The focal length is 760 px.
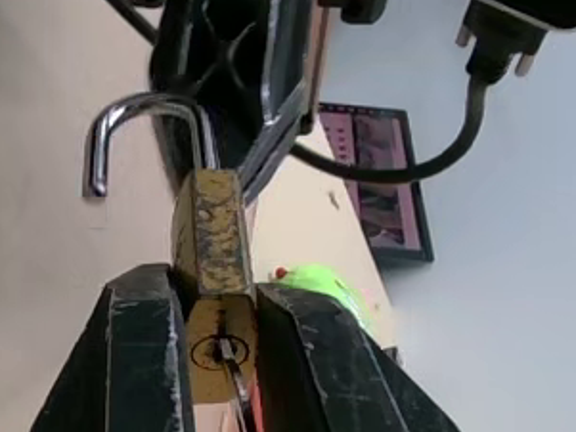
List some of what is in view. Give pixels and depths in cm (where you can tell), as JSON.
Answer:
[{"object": "key", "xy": [238, 408]}, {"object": "brass padlock", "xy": [215, 245], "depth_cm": 10.4}]

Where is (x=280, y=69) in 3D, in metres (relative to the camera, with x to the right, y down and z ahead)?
(-0.002, -0.027, 0.143)

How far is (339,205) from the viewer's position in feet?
2.270

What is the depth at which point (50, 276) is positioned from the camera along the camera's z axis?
0.274 metres

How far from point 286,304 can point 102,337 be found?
0.024 m

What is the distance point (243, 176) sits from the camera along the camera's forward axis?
5.48 inches

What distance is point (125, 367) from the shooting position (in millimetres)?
70

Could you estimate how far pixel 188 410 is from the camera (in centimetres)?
6.7

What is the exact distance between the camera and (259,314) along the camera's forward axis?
0.098m

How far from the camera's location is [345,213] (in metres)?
0.717

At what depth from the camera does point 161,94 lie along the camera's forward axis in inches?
5.21

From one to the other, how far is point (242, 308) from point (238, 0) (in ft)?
0.225

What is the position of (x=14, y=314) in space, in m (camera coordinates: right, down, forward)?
(-0.094, 0.034, 0.249)
